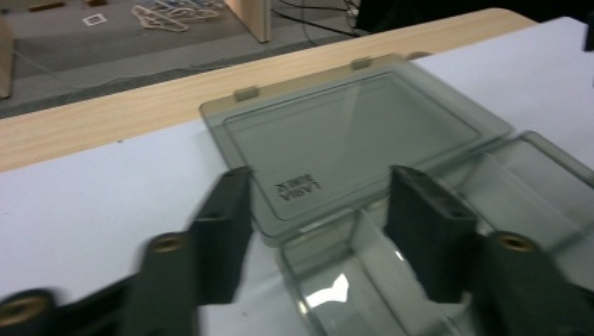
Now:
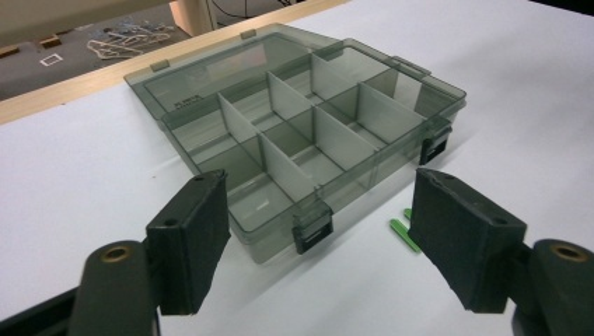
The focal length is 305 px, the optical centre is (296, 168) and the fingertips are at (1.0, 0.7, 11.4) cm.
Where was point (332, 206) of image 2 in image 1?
out of view
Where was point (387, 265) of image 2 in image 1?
out of view
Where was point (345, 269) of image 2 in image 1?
out of view
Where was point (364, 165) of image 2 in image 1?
out of view
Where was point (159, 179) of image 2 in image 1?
[251, 319]
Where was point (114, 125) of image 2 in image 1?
[186, 195]
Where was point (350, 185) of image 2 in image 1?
out of view
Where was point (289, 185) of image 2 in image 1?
out of view
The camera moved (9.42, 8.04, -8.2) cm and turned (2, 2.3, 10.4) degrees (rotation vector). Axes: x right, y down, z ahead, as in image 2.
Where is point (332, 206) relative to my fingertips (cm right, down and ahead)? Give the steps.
In image 1: out of view, so can't triangulate
Estimated depth ~ 19.3 cm
Right of the camera = (x - centre x) * depth / focal length = (332 - 296) * 19.3 / 305 = 2.3 cm
Down from the camera = (y - centre y) * depth / focal length = (206 - 168) * 19.3 / 305 = 2.4 cm
From the fingertips = (right, down, depth) - fingertips = (2.3, 2.4, 19.3) - (1.0, 0.7, 11.4) = (1.3, 1.7, 7.9) cm
Between the fingers? no
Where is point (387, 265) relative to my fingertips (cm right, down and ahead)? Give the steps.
In image 1: out of view, so can't triangulate
Estimated depth ~ 18.4 cm
Right of the camera = (x - centre x) * depth / focal length = (387 - 296) * 18.4 / 305 = 5.5 cm
Down from the camera = (y - centre y) * depth / focal length = (265 - 168) * 18.4 / 305 = 5.9 cm
From the fingertips = (right, down, depth) - fingertips = (5.5, 5.9, 18.4) - (1.0, 0.7, 11.4) = (4.5, 5.2, 7.0) cm
Between the fingers? no
